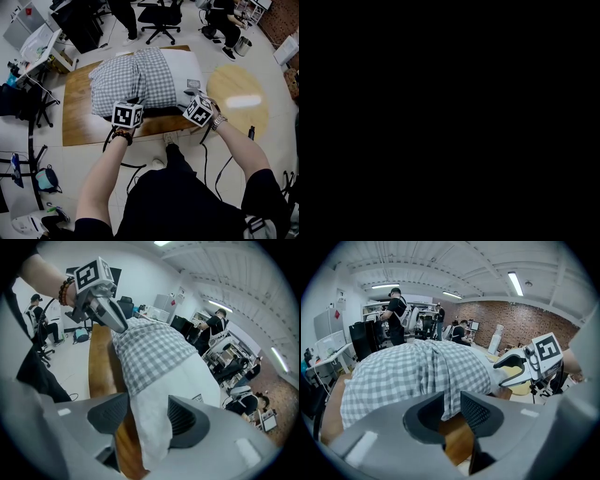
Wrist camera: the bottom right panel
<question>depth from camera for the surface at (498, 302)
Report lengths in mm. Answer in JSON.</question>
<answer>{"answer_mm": 2429}</answer>
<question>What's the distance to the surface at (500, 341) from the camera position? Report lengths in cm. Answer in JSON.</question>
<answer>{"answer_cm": 270.8}</answer>
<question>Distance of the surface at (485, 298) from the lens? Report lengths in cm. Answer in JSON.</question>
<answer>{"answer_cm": 280.7}</answer>
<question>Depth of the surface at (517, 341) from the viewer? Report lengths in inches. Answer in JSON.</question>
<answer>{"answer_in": 85.6}</answer>
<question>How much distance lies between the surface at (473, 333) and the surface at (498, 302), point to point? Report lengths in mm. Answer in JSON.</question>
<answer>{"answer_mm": 1947}</answer>
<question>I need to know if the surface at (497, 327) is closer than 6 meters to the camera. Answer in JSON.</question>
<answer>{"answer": true}</answer>
